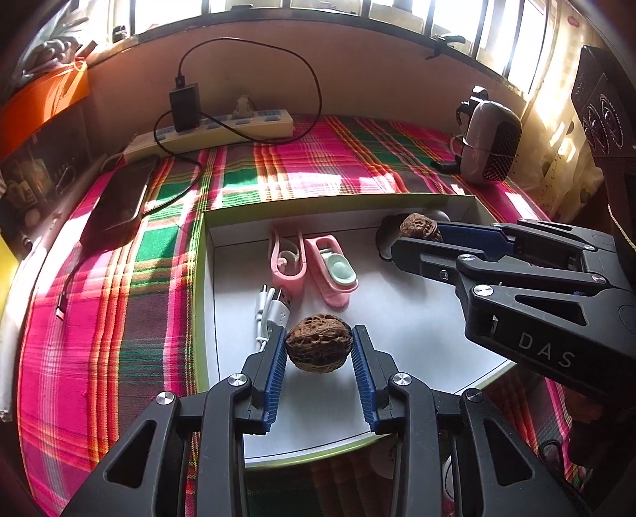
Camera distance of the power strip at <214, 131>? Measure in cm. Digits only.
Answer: 26.9
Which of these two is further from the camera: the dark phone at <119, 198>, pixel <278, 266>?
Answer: dark phone at <119, 198>
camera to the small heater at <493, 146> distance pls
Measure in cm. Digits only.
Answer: 23.1
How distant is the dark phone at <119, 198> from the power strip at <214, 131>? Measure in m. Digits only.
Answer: 0.155
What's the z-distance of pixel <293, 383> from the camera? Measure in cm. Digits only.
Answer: 11.9
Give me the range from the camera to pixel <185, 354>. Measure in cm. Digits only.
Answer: 12.2
